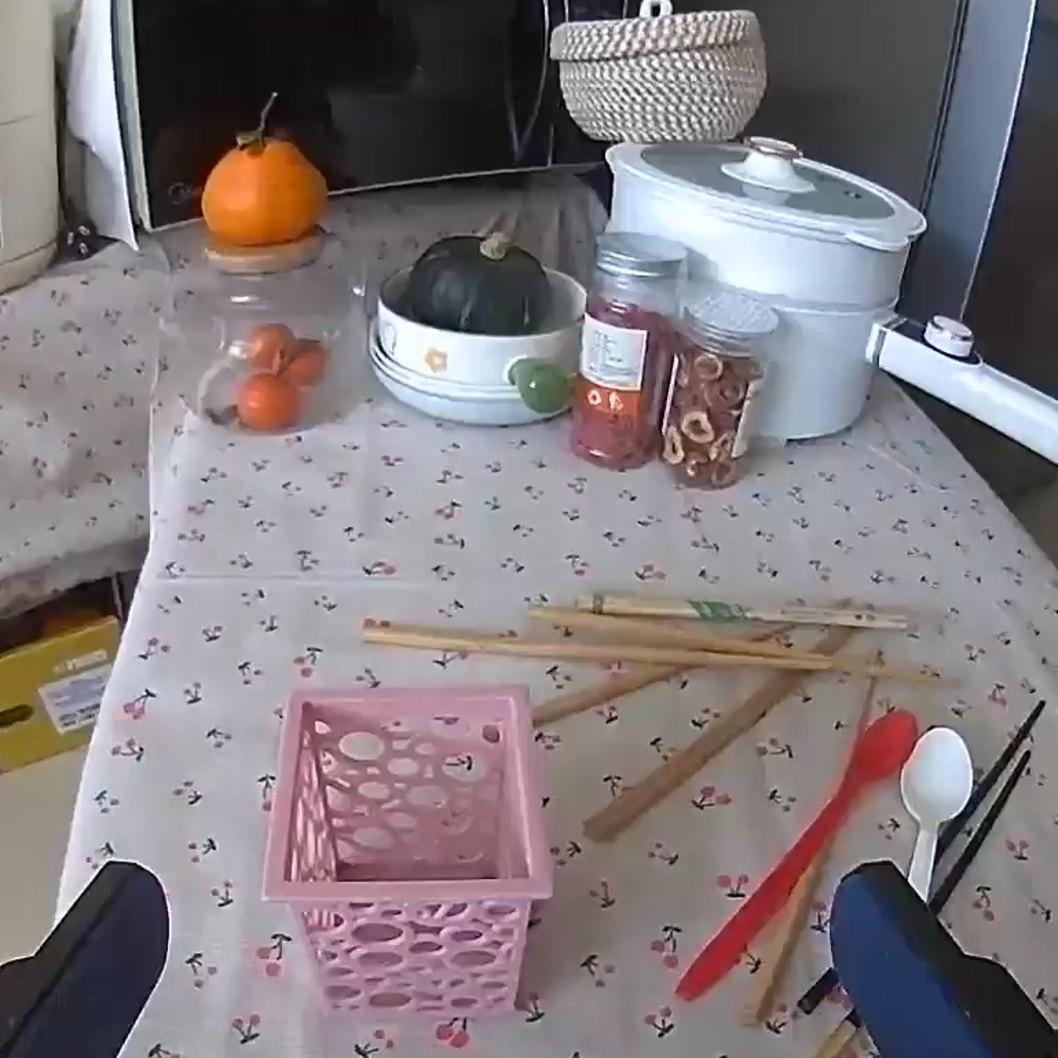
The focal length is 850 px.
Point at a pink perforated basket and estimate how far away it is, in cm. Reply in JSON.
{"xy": [410, 859], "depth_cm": 32.5}
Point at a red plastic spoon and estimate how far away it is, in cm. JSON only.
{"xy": [885, 747], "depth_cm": 37.8}
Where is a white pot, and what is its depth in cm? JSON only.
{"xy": [778, 224], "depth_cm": 46.0}
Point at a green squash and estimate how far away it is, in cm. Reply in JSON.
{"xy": [464, 288], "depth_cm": 54.1}
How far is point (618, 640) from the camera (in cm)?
43.8
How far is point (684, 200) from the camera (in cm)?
47.7
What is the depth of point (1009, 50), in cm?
50.6
